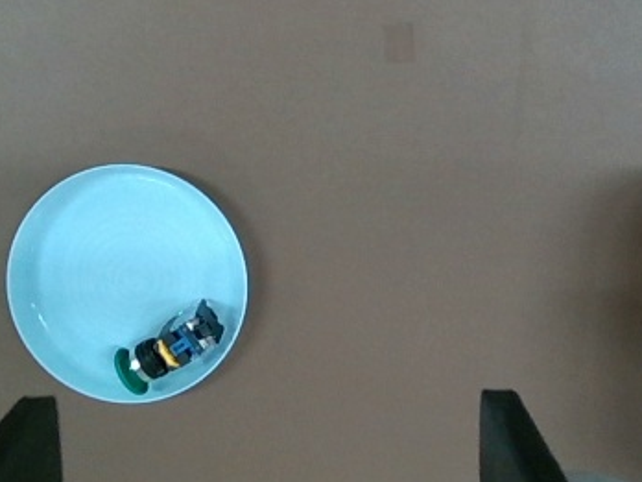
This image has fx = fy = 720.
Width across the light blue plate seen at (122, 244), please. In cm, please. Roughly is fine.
18
